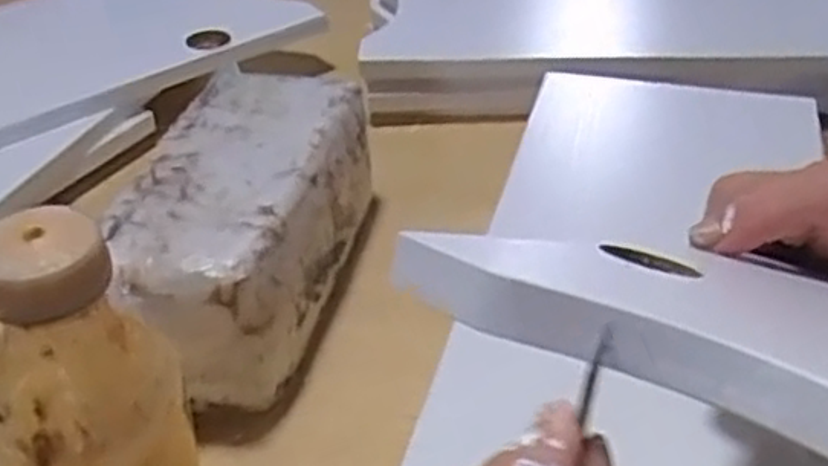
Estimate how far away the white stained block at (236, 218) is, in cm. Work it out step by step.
Edge pixels: (342, 76), (194, 406)
Real size ≈ 21.1 cm
Apparent size = √((342 - 194)² + (406 - 76)²) = 362 px
Focal length ≈ 980 px
Distance from the camera = focal length · real size / apparent size = 980 · 21.1 / 362 = 57.1 cm
